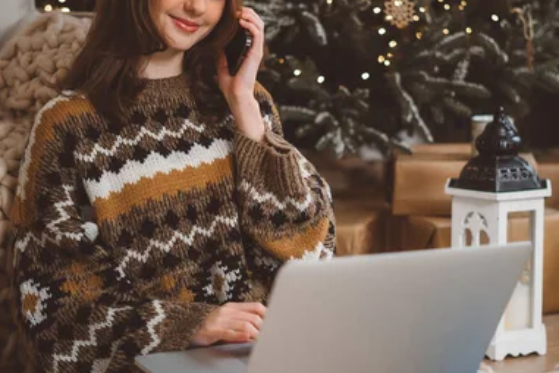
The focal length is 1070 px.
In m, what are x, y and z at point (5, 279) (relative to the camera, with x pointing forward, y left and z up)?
(1.49, 0.37, -0.13)

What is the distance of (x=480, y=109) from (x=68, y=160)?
1904 mm

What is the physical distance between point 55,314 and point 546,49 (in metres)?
1.92

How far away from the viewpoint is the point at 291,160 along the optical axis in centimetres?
149

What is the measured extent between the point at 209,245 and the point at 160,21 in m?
0.32

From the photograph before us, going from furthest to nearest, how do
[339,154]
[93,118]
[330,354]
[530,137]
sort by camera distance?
[530,137], [339,154], [93,118], [330,354]

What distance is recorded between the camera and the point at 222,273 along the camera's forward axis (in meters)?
1.49

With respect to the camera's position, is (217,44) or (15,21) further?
(15,21)

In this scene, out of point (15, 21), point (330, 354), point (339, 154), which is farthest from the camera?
point (339, 154)

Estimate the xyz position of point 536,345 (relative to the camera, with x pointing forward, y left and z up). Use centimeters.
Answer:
(226, -55, -34)

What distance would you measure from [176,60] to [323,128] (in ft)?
3.56

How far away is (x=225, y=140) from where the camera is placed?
1539mm

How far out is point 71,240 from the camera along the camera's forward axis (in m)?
1.38

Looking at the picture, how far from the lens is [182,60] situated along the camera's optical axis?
1576mm

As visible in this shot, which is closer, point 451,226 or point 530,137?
point 451,226

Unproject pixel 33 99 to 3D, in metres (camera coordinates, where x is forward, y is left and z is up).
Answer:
(1.70, 0.38, 0.14)

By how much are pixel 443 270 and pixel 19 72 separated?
919mm

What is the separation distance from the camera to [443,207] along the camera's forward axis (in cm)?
258

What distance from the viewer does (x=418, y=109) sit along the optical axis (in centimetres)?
277

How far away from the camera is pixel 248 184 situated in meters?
1.49

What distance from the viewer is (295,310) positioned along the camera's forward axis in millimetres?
1038

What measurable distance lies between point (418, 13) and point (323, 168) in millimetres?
492

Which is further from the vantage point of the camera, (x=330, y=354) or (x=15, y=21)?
(x=15, y=21)
